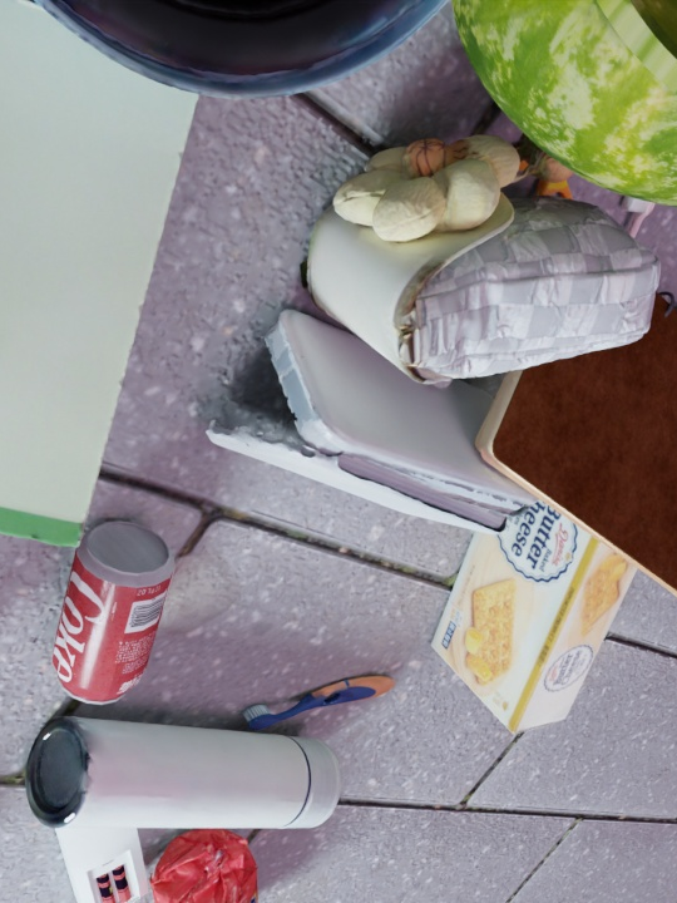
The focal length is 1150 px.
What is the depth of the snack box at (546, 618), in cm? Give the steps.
Opposite edges: (572, 522), (485, 706)
Real size ≈ 14.7 cm
Apparent size = √((572 − 485)² + (706 − 522)²) = 204 px
Depth = focal length × real size ÷ apparent size = 1150 × 14.7 ÷ 204 = 82.9 cm
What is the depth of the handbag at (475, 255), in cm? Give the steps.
Opposite edges: (303, 264), (658, 264)
Real size ≈ 18.3 cm
Apparent size = 658 − 303 = 355 px
Depth = focal length × real size ÷ apparent size = 1150 × 18.3 ÷ 355 = 59.3 cm
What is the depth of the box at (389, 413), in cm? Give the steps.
Opposite edges: (224, 404), (507, 524)
Real size ≈ 17.9 cm
Apparent size = √((507 − 224)² + (524 − 404)²) = 307 px
Depth = focal length × real size ÷ apparent size = 1150 × 17.9 ÷ 307 = 67.1 cm
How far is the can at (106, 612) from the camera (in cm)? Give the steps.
Opposite edges: (135, 522), (87, 703)
Real size ≈ 10.4 cm
Apparent size = √((135 − 87)² + (703 − 522)²) = 187 px
Depth = focal length × real size ÷ apparent size = 1150 × 10.4 ÷ 187 = 64.0 cm
